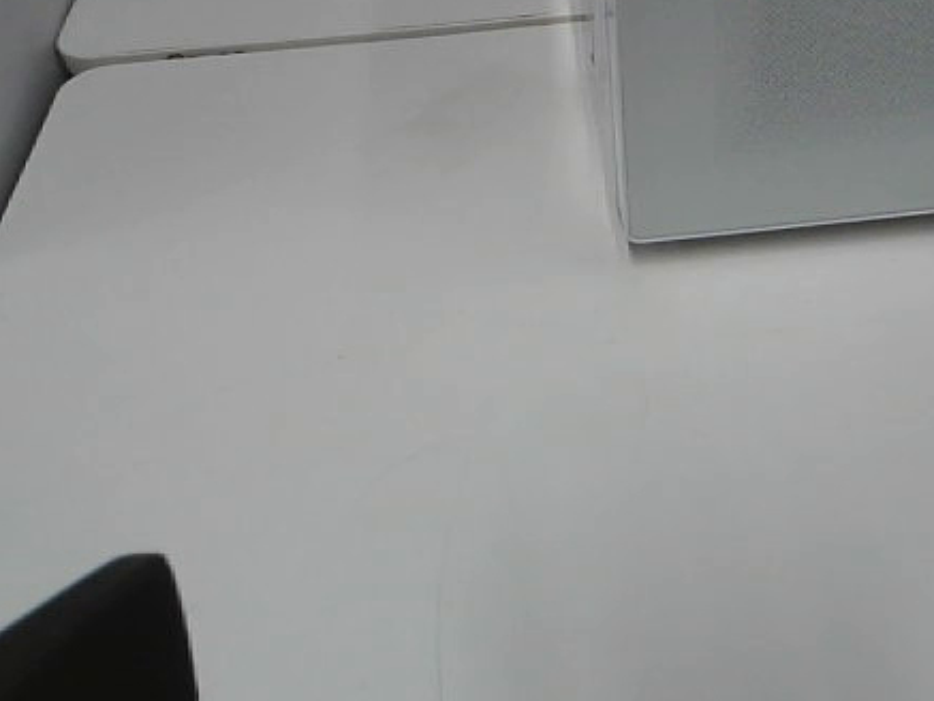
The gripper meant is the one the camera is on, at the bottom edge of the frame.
Would moving the gripper 82 cm in its pointing direction leave it still before the microwave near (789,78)?
no
The gripper needs to line up with the microwave; what side-to-side move does that take in cm?
For the microwave: 8.5 cm to the right.
How much do I need to move up or down, in my own frame, to center the gripper on the microwave in cm?
4.0 cm up.
